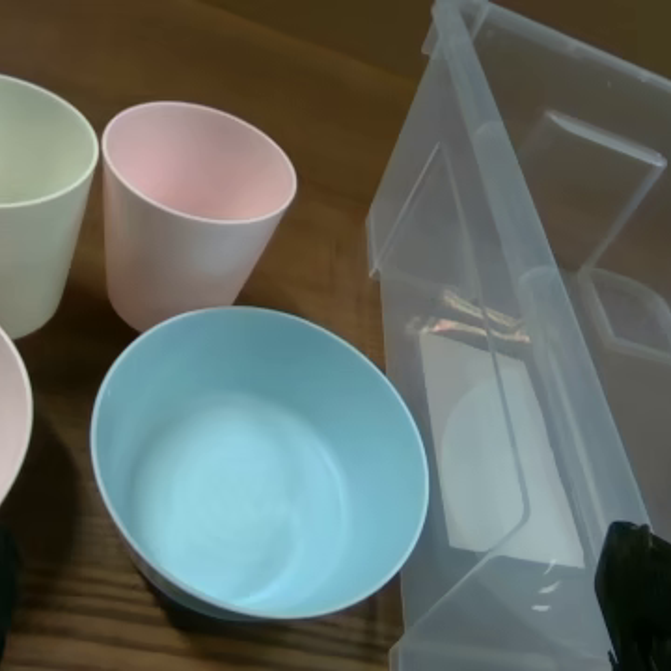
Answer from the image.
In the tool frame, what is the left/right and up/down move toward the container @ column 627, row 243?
Move 0.223 m to the right and 0.056 m down.
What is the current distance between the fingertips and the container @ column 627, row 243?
Around 0.412 m, I'd say.
